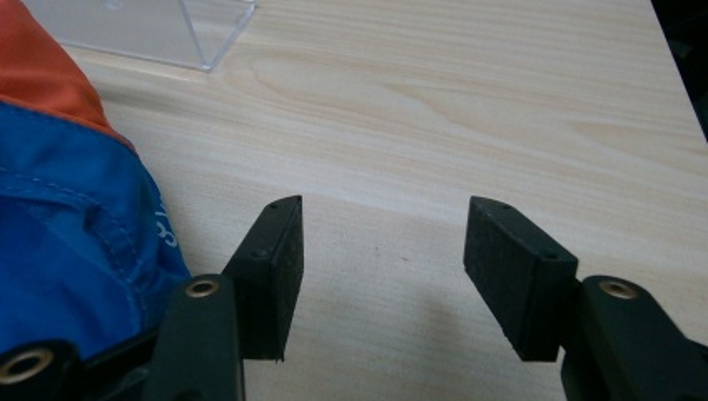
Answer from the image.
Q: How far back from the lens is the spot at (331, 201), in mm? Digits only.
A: 137
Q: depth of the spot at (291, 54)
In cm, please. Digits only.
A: 18.5
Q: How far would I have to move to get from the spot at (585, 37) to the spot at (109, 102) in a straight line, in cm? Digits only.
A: 24.5
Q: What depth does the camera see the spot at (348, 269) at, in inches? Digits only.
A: 4.8
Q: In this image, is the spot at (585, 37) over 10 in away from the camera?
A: no
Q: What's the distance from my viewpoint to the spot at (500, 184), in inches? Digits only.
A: 5.6
